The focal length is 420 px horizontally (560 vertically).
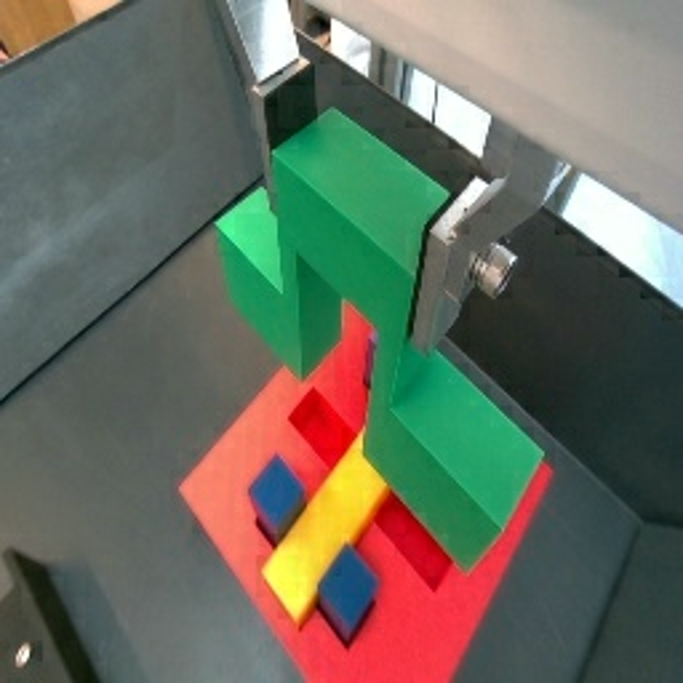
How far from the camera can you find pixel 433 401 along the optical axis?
167mm

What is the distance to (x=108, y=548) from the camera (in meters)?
0.382

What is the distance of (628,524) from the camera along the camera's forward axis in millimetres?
397

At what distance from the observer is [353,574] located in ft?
0.899

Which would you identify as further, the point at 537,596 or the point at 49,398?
the point at 49,398

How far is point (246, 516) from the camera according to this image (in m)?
0.343

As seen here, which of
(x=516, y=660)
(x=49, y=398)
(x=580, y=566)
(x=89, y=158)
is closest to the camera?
(x=516, y=660)

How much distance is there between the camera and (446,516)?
0.169 m

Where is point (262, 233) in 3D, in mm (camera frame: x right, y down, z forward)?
(-36, -40, 208)

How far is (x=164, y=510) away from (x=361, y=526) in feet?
0.660

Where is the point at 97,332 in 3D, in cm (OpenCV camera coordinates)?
(-27.4, -0.7, 47.9)

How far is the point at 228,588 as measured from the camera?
370 millimetres

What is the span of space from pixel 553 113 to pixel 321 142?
9.5cm

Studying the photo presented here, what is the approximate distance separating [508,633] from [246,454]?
255 millimetres

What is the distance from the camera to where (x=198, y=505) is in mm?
346

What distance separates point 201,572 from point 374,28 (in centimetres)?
38.0

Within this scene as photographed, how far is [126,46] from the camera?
1.609 ft

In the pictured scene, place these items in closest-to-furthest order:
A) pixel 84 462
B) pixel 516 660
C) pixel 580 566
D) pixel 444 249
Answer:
pixel 444 249 < pixel 516 660 < pixel 580 566 < pixel 84 462

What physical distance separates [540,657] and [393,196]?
0.357m

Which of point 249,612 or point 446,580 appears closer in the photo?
point 446,580

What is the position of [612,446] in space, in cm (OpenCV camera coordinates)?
(26.3, 7.5, 38.9)

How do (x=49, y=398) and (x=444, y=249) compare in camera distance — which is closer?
(x=444, y=249)
